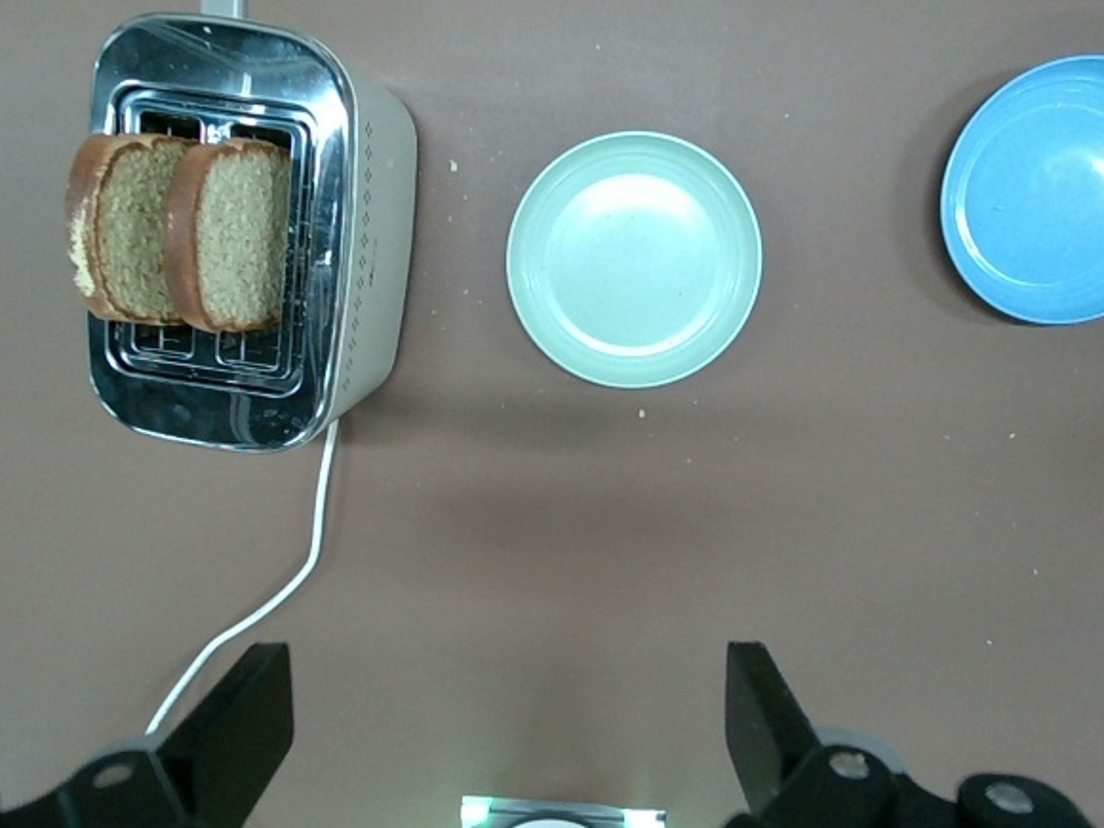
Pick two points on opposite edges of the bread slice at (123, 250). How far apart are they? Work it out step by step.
Physical span ≈ 10.0 cm
Edges: (118, 321), (132, 135)
Apparent span = √((132 - 118)² + (321 - 135)²) = 187 px
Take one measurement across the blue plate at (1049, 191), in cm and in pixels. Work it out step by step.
Physical span ≈ 19.5 cm
Edges: (1050, 63), (1050, 322)
Apparent span = 322 - 63 = 259 px
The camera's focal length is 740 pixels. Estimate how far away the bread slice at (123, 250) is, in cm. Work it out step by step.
Distance from the camera = focal length · physical span / apparent span = 740 · 10.0 / 187 = 39.6 cm
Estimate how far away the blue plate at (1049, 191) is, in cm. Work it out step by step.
Distance from the camera = focal length · physical span / apparent span = 740 · 19.5 / 259 = 55.7 cm
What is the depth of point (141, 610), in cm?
67.7
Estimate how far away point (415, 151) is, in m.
0.56
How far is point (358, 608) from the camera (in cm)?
66.9
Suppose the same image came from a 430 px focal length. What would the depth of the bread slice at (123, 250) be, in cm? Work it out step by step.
Distance from the camera = focal length · physical span / apparent span = 430 · 10.0 / 187 = 23.0 cm
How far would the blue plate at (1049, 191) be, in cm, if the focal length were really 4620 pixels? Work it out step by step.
Distance from the camera = focal length · physical span / apparent span = 4620 · 19.5 / 259 = 347.8 cm
